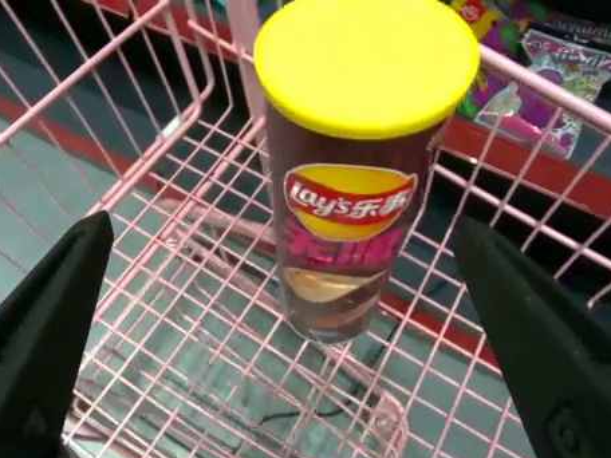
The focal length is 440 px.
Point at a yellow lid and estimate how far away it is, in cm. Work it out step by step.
Pixel: (366, 62)
Endpoints: (256, 69), (476, 69)
Span in pixels = 476 - 256 = 220 px
True span: about 6.6 cm
Distance from the camera = focal length * true span / span in pixels = 440 * 6.6 / 220 = 13.2 cm
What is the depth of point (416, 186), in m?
0.162
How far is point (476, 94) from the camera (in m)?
0.488
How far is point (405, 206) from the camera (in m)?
0.171
